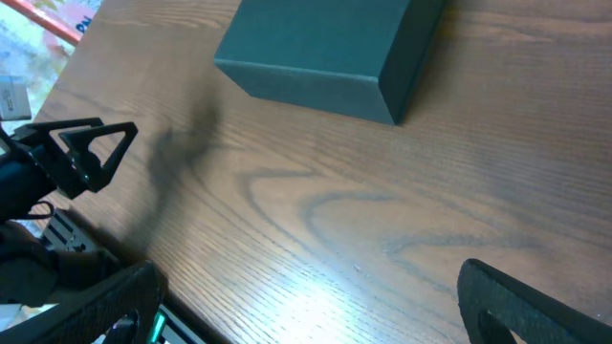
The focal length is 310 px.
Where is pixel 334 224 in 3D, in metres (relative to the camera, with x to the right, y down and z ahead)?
(0.031, 0.054, 0.312)

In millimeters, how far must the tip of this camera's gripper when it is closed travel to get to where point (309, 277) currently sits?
223

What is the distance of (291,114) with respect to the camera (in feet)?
1.254

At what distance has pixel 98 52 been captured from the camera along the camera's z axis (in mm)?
703

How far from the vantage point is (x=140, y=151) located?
0.504 metres

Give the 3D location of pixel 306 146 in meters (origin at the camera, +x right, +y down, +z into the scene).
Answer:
(0.004, -0.028, 0.357)

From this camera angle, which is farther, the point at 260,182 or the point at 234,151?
the point at 234,151

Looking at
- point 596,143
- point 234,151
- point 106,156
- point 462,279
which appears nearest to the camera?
point 462,279

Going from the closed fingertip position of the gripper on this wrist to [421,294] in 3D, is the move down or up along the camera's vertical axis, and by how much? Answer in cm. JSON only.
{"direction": "down", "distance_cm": 6.9}

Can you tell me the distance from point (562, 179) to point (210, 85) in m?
0.438

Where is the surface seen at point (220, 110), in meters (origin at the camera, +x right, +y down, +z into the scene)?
(-0.119, -0.087, 0.445)

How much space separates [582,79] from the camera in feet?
0.827

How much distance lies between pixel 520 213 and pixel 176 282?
1.220ft

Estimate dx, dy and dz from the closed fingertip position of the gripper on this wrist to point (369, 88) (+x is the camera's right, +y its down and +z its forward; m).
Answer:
(0.054, -0.102, 0.159)

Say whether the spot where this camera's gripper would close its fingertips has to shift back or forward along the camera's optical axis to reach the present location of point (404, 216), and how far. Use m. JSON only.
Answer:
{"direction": "forward", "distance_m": 0.189}

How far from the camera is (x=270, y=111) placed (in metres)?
0.400

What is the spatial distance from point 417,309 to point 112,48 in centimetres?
76.8

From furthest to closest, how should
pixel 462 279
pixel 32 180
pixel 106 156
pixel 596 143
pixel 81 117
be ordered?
pixel 81 117
pixel 106 156
pixel 32 180
pixel 596 143
pixel 462 279

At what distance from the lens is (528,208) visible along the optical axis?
242 millimetres

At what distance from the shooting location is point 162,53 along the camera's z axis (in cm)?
57.1

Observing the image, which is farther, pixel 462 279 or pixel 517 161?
pixel 517 161

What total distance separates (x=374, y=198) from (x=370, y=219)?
2.1 centimetres

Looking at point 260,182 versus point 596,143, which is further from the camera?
point 260,182

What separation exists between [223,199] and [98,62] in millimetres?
541

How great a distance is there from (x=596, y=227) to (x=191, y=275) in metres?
0.387

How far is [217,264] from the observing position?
36.3cm

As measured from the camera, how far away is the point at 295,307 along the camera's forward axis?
0.303 meters
